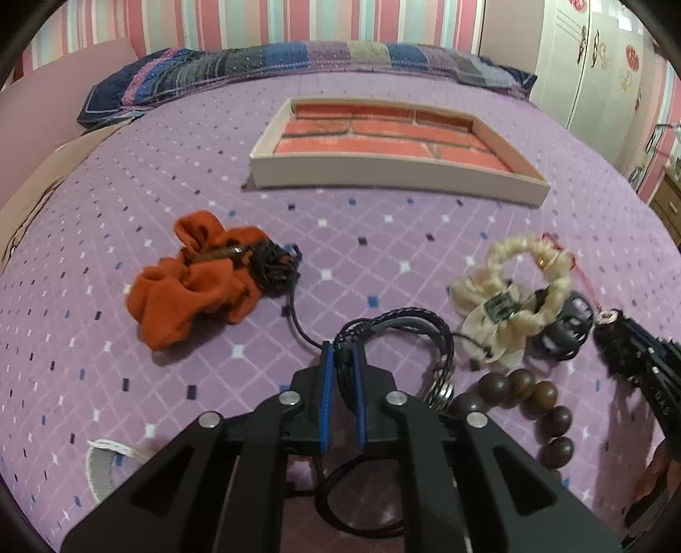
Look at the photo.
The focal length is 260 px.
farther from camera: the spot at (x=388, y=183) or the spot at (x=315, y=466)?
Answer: Checking the spot at (x=388, y=183) against the spot at (x=315, y=466), the farther from the camera turns out to be the spot at (x=388, y=183).
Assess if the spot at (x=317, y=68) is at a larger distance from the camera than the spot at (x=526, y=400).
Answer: yes
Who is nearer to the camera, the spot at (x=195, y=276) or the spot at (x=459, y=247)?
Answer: Between the spot at (x=195, y=276) and the spot at (x=459, y=247), the one more in the foreground is the spot at (x=195, y=276).
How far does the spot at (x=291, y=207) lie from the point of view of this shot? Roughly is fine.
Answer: The distance between the camera and the spot at (x=291, y=207) comes out to 22 centimetres.
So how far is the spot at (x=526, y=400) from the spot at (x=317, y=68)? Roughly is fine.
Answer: The segment joining the spot at (x=526, y=400) and the spot at (x=317, y=68) has a length of 110 centimetres.
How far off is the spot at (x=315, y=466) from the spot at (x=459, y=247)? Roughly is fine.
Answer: The spot at (x=315, y=466) lies at a distance from the spot at (x=459, y=247) of about 18 centimetres.
